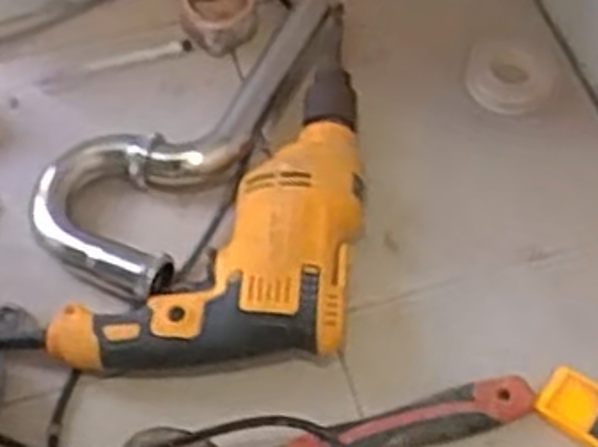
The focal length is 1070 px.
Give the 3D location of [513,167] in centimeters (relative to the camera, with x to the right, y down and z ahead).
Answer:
(16.7, -4.4, 83.2)

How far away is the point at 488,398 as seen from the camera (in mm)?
714

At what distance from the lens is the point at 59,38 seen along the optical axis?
894 mm

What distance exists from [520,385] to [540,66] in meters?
0.284

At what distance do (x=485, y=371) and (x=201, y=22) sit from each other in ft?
1.205

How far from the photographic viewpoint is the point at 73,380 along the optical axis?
2.427 feet

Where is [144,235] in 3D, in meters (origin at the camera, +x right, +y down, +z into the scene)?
(-0.118, 0.009, 0.813)

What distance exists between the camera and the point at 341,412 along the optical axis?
2.370 ft

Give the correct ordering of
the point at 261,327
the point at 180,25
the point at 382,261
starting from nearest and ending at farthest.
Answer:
1. the point at 261,327
2. the point at 382,261
3. the point at 180,25

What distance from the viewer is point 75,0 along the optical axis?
0.905 meters

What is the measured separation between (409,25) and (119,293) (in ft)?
1.143

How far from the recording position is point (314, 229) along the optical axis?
2.418 feet

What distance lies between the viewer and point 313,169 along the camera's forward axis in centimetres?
76.2

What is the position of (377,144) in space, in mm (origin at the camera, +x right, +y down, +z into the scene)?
(62, -63, 848)

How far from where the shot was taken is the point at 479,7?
924 mm

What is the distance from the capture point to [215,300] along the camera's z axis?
724 mm

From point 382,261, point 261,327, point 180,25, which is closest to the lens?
point 261,327

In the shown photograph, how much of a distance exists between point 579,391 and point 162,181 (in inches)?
13.23

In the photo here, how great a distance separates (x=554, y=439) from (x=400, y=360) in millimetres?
113

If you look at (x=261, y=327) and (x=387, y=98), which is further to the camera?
(x=387, y=98)

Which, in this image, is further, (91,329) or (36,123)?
(36,123)

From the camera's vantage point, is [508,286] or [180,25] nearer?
[508,286]
